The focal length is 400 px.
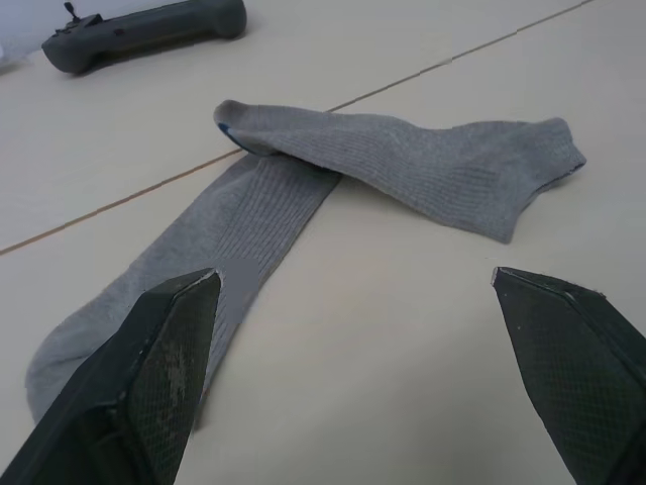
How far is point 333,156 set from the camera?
202 mm

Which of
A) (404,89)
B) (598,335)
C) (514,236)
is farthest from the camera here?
(404,89)

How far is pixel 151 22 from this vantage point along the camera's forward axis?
1.393 ft

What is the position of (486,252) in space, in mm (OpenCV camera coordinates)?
(80, 5, 195)

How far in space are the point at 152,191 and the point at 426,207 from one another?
0.178m

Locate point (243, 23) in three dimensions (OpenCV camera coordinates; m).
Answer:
(-0.089, -0.243, 0.442)

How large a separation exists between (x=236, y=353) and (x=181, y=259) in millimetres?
60

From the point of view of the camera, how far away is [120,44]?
1.429ft

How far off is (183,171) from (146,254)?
84mm

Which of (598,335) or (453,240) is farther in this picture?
(453,240)

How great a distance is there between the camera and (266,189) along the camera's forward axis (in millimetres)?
225

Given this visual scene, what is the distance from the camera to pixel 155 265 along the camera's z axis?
0.661 ft

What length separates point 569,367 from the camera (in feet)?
0.232

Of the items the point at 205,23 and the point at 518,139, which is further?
the point at 205,23

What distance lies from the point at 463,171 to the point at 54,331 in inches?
8.49

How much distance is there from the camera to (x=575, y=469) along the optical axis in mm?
69

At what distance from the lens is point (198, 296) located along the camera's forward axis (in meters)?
0.084

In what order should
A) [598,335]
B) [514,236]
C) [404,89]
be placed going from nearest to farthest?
[598,335] → [514,236] → [404,89]

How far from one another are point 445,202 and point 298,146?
0.082 meters

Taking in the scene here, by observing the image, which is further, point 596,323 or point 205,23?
point 205,23

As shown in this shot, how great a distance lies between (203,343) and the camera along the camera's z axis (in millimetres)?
88

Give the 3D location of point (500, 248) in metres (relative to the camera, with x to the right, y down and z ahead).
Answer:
(0.087, 0.003, 0.196)

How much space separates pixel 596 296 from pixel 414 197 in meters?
0.138
